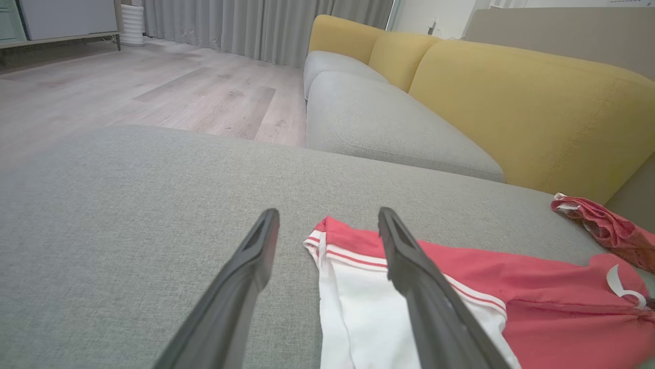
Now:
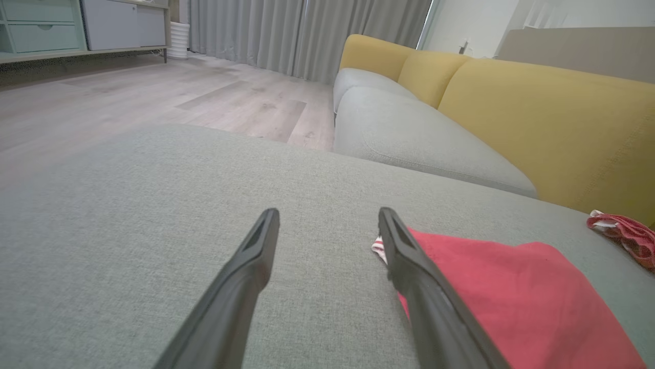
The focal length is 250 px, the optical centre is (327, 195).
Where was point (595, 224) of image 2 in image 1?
[559, 207]
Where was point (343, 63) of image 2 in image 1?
[312, 46]
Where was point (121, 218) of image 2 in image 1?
[56, 248]
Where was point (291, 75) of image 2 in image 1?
[259, 59]
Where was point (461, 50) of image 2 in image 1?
[430, 31]
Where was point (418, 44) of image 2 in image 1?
[387, 24]
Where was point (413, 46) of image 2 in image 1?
[383, 27]
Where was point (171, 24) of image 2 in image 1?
[122, 7]
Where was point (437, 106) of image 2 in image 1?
[407, 90]
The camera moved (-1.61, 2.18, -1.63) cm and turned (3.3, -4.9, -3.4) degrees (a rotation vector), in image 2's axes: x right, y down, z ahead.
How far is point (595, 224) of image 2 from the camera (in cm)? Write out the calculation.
Match in image 1: (559, 207)
Lens distortion: too large to triangulate
Estimated depth ~ 42.8 cm
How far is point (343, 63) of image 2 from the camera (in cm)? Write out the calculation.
Match in image 1: (312, 46)
Lens distortion: small
Without the rotation = (312, 46) rotated by (-3.3, 4.9, 3.4) degrees = (342, 65)
Shift in y = 65 - 63 = 2 px, too small to triangulate
Estimated depth ~ 270.7 cm
